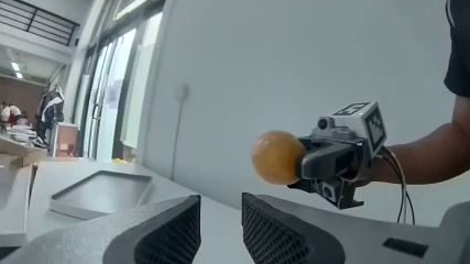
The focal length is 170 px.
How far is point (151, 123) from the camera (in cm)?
113.4
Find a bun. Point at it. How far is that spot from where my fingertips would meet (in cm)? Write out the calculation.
Where the fingertips would meet: at (227, 189), depth ≈ 11.0 cm
Bun: at (276, 157), depth ≈ 17.3 cm
Forward = object depth - fingertip depth = 17.3 - 11.0 = 6.3 cm
Right of the fingertips ≈ 5.9 cm
Down from the fingertips ≈ -0.4 cm
Straight-line distance = √(forward² + right² + down²) = √(6.3² + 5.9² + (-0.4)²) = 8.6 cm
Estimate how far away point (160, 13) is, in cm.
201.3
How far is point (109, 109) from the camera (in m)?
2.193
